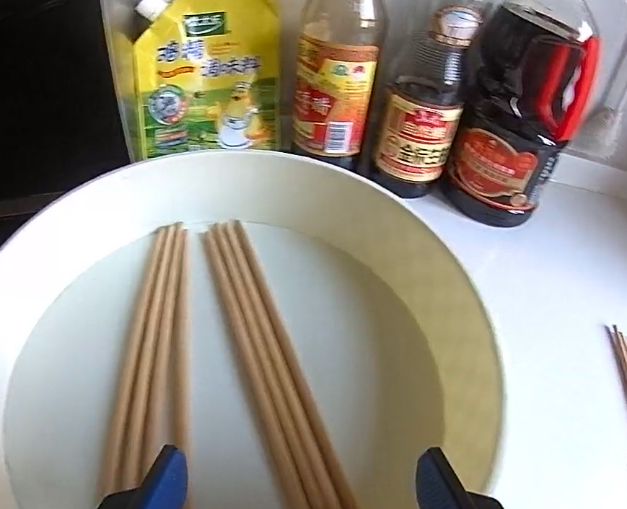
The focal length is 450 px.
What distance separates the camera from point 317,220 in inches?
12.15

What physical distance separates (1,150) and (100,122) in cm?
10.4

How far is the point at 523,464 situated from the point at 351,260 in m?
0.180

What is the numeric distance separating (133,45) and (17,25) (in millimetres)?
109

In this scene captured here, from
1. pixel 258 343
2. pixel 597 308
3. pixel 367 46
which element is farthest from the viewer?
pixel 597 308

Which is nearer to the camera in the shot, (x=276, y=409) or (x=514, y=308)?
(x=276, y=409)

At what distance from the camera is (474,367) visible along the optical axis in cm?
21.6

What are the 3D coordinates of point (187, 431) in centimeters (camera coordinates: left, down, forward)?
(6.7, 9.1, 21.1)

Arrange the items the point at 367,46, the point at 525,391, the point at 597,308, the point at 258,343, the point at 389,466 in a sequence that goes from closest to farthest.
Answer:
the point at 389,466
the point at 258,343
the point at 525,391
the point at 367,46
the point at 597,308

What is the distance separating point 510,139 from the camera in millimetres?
330

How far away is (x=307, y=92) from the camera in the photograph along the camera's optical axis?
1.114 feet

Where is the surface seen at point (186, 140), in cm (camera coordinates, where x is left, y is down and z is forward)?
(11.3, -10.7, 38.4)

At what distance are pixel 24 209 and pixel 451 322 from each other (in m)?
0.380

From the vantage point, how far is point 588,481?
22.9cm

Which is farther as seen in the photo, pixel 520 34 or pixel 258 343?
pixel 520 34

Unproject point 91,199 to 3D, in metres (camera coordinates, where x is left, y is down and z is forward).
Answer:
(0.143, -0.041, 0.263)

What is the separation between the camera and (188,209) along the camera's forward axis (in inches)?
12.10

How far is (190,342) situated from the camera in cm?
25.1

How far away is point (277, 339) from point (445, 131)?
0.733 ft

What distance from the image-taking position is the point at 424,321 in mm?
270

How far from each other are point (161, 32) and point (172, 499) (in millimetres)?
364

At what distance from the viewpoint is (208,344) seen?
0.826ft

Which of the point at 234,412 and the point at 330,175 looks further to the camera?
the point at 330,175
